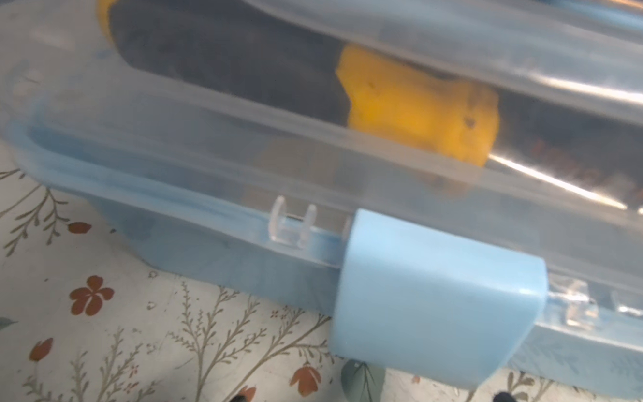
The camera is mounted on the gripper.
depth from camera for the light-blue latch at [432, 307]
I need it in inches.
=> 2.9 in.
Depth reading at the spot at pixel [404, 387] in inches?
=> 5.2 in.
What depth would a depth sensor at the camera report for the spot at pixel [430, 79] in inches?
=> 2.6 in.
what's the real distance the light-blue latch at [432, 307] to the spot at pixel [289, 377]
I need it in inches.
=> 3.5 in.
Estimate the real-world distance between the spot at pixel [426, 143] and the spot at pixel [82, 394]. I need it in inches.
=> 6.1 in.
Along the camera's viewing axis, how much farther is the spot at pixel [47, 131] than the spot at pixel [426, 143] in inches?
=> 0.9 in.
